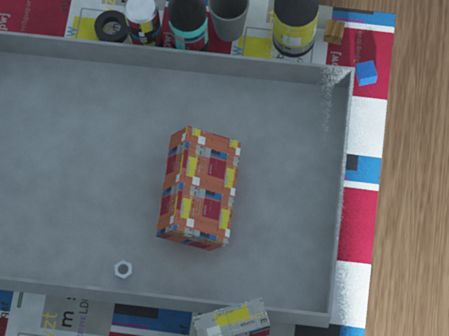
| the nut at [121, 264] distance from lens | 1.85 m |
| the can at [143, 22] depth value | 1.85 m |
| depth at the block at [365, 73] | 1.93 m |
